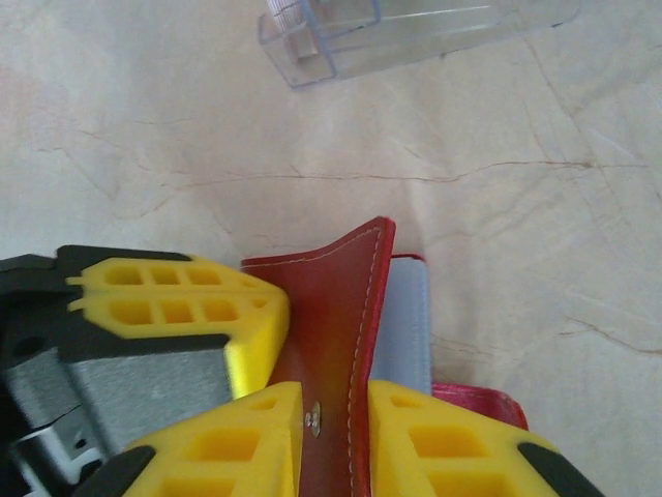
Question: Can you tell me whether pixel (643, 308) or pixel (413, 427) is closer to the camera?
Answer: Pixel (413, 427)

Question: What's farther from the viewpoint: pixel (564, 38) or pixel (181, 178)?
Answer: Pixel (181, 178)

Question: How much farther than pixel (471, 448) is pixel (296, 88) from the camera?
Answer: 10 cm

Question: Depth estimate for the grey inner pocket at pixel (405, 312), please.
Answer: 12 cm

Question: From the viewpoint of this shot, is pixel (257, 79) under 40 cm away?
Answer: Yes

